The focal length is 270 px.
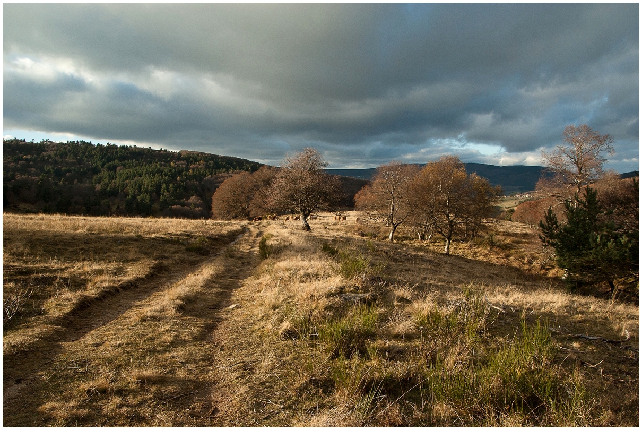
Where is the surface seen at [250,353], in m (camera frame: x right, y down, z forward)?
(-1.26, 2.46, 4.89)

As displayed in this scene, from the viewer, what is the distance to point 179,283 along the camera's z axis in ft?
31.0

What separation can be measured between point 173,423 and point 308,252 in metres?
11.2

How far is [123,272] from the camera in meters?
10.0

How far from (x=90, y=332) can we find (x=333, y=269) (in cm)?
671

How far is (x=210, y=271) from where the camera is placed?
11062 millimetres

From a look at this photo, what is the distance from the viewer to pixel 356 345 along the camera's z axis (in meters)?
4.77

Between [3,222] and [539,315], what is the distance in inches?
916

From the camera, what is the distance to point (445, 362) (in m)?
3.91

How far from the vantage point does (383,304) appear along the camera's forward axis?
7145 mm

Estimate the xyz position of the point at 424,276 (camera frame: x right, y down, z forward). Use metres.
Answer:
(5.06, 2.99, 13.38)

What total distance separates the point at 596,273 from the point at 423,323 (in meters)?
14.9

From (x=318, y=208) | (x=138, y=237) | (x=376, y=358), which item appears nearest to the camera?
(x=376, y=358)

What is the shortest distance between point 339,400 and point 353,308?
2.51 meters

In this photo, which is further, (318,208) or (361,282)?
(318,208)

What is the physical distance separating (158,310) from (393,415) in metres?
5.90

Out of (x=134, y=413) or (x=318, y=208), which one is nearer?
(x=134, y=413)

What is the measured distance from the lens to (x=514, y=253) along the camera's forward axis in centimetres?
3406

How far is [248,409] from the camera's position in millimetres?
3451

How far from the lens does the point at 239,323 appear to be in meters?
6.30

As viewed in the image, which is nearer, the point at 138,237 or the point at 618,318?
the point at 618,318

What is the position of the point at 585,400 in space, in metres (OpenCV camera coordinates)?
(3.33, 2.33, 3.45)

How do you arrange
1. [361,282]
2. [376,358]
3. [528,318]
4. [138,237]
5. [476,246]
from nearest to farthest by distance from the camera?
[376,358] → [528,318] → [361,282] → [138,237] → [476,246]
